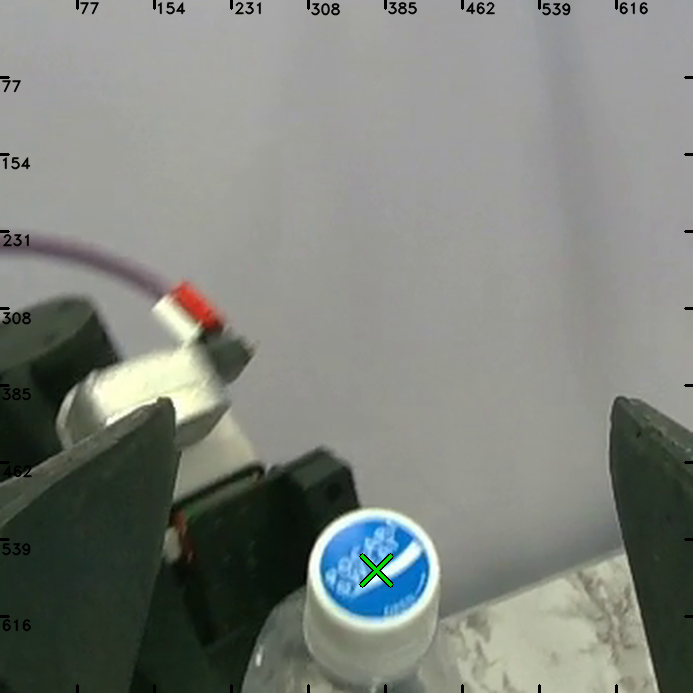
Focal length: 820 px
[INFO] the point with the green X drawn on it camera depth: 181 millimetres
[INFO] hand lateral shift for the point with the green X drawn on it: 4 millimetres to the left
